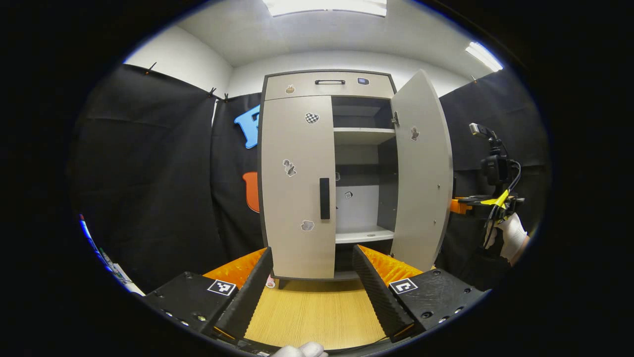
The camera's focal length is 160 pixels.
Camera distance of the grey shoe cabinet at (297, 173)? No need to be exact.
approx. 51 cm

What's the depth of the black vertical handle at (324, 198) in this frame? No need to be exact.
approx. 49 cm

How far back from the lens is pixel (180, 173)? No need to be exact.
approx. 68 cm

What's the distance to pixel (223, 224) from the camera position? No need to be exact.
approx. 100 cm

Taking depth into account, what's the distance between the grey shoe cabinet at (297, 173) and the drawer at (329, 84)? No need to be exact.
approx. 39 cm

